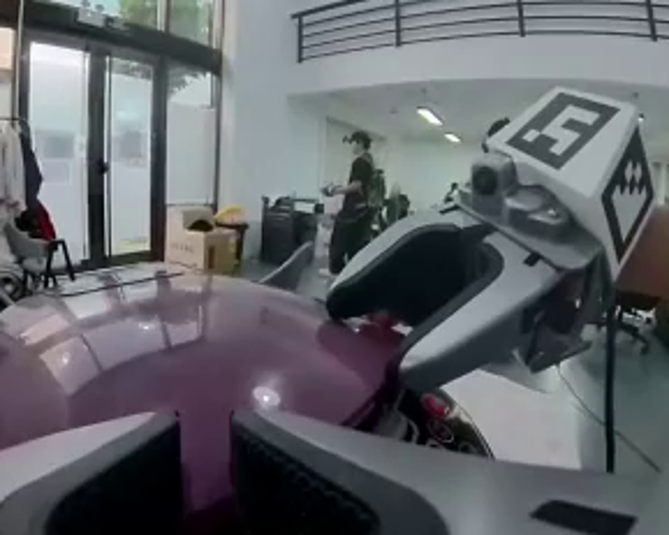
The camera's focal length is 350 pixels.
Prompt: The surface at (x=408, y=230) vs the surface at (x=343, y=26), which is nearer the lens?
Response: surface at (x=408, y=230)

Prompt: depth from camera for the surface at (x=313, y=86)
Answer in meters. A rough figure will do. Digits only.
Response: 4.9

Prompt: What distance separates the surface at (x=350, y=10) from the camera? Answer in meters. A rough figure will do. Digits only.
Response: 4.4

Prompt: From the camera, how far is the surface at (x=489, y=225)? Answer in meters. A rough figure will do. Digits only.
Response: 0.2

